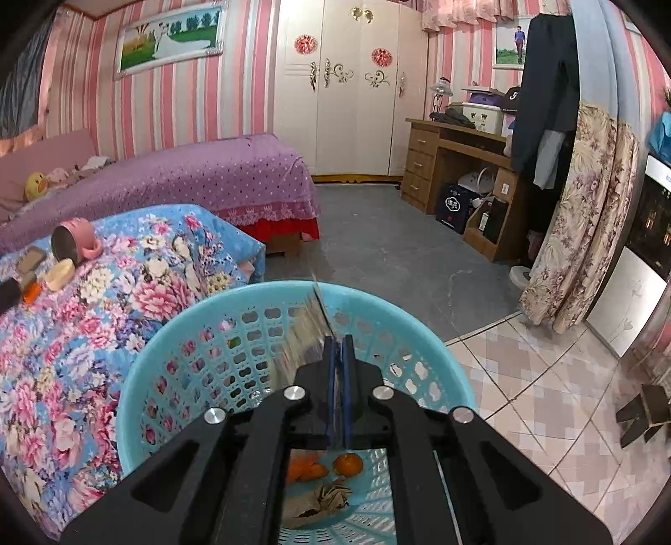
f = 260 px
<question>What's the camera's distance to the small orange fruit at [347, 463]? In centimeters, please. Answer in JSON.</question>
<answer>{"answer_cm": 27.6}</answer>
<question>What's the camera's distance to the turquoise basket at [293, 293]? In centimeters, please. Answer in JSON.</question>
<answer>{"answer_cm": 24.3}</answer>
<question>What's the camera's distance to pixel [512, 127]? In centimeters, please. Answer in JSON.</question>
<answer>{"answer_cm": 122.8}</answer>
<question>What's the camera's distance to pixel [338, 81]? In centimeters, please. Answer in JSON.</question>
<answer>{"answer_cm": 187.9}</answer>
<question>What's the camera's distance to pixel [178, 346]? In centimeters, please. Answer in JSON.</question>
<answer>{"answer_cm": 18.7}</answer>
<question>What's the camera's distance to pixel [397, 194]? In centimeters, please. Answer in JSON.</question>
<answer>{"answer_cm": 228.3}</answer>
